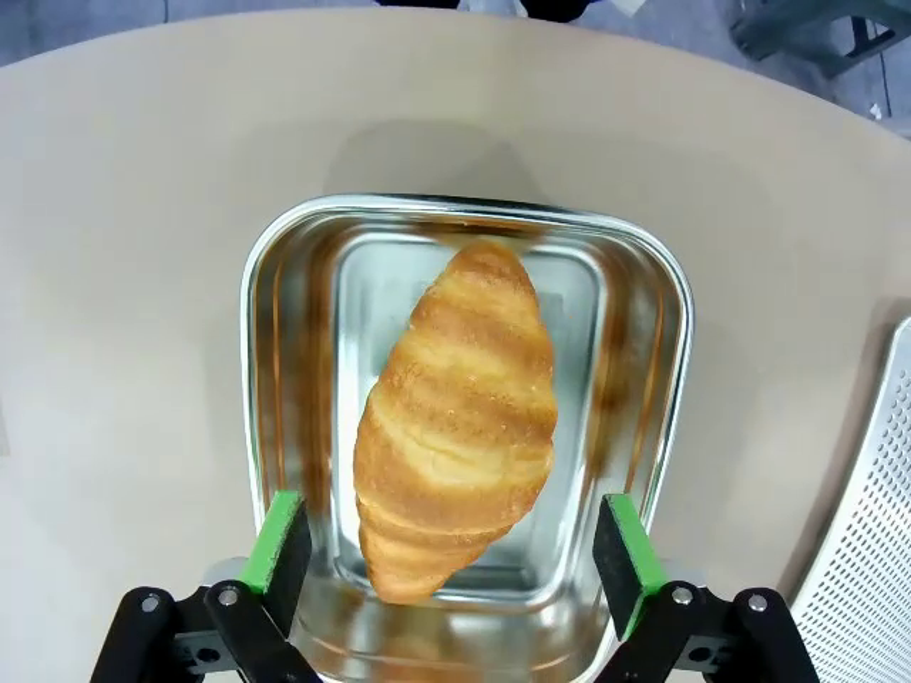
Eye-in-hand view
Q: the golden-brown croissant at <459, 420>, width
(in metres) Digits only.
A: 0.066
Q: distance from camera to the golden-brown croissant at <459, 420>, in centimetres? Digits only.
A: 15.5
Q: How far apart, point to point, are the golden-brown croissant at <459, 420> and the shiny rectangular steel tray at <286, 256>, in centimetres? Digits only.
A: 7.2
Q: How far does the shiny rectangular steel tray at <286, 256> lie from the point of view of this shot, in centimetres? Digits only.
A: 14.8
